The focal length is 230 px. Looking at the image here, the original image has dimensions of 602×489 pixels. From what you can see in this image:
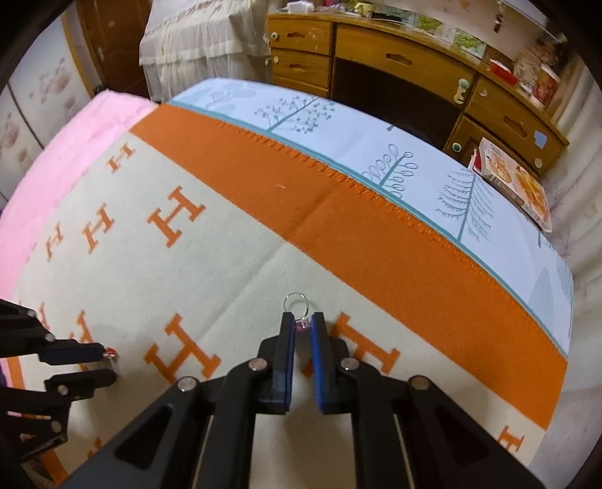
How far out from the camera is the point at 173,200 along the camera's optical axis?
174mm

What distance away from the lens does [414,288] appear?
0.458 ft

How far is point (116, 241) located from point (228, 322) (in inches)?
5.45

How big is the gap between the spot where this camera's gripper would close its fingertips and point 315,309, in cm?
1.2

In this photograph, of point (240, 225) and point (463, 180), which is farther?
point (463, 180)

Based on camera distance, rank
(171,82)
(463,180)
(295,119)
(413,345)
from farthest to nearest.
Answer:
1. (171,82)
2. (295,119)
3. (463,180)
4. (413,345)

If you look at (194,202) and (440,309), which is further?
(194,202)

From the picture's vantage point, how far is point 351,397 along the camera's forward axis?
68 millimetres

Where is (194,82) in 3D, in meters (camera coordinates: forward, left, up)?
(0.974, 0.647, 1.072)

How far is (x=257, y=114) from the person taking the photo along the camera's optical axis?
22.6cm

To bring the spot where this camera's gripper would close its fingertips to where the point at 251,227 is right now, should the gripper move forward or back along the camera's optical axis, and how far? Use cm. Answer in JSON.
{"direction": "forward", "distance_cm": 3.1}

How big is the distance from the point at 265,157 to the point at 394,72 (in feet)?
2.274

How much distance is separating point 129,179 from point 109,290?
130mm

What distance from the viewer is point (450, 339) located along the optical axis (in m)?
0.124

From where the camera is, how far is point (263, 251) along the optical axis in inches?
5.98

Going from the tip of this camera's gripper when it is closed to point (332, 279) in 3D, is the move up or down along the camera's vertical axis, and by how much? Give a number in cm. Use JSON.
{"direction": "up", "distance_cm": 2.4}

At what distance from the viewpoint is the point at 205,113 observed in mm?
236

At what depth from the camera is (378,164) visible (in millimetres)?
188

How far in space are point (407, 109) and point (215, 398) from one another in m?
0.912

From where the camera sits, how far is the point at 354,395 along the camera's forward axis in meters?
0.068

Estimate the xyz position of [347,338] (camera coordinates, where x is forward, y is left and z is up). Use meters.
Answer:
(0.128, -0.027, -0.046)

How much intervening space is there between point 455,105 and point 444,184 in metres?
0.597

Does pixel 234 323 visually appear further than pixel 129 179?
No

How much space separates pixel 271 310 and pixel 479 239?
0.182m

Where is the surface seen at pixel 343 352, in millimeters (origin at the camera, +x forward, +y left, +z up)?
(90, -18, -39)

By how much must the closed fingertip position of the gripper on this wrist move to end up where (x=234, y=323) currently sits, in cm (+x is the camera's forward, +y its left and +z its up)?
(0.3, 4.2, -0.2)

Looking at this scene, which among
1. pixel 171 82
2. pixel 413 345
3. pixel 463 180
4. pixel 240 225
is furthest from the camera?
pixel 171 82
